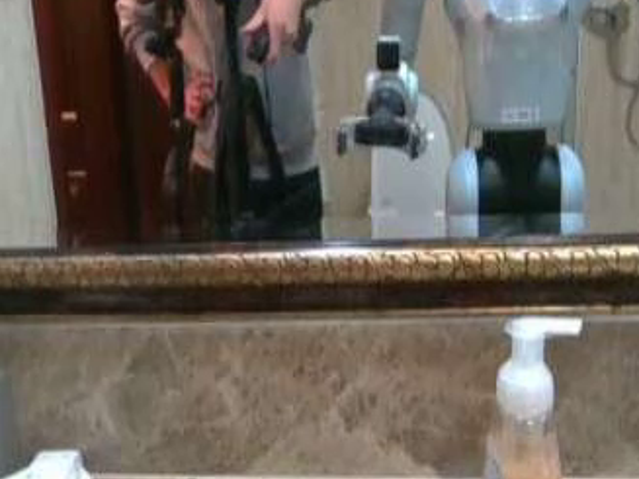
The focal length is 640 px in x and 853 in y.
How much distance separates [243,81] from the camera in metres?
1.323

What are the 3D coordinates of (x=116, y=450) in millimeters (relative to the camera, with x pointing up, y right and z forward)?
(-137, -176, 536)

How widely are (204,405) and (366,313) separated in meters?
0.149

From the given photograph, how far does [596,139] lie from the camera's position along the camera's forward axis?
2.135 m

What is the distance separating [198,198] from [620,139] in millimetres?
1481

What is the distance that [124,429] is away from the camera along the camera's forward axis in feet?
1.751

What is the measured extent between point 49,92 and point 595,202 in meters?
1.725

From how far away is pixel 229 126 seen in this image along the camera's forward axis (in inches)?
52.98

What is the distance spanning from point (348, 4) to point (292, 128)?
3.780 feet

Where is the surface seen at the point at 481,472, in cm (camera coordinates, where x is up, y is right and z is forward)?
(-14.2, 13.2, 50.6)

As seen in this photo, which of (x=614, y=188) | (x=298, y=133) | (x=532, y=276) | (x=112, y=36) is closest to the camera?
(x=532, y=276)

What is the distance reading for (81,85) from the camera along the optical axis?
5.324ft

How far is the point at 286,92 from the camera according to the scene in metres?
1.338

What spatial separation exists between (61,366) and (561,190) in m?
0.788

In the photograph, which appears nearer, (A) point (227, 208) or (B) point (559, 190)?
(B) point (559, 190)

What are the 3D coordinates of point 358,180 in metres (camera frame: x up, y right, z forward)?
(0.170, 0.152, 2.466)

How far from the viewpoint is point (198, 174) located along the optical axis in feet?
4.545

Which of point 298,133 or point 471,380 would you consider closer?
point 471,380

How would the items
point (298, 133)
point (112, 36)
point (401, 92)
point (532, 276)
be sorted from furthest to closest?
point (112, 36), point (298, 133), point (401, 92), point (532, 276)

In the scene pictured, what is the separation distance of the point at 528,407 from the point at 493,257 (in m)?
0.108

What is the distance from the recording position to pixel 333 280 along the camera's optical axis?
1.627ft

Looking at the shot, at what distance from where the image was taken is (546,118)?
3.286 ft

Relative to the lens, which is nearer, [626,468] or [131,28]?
[626,468]
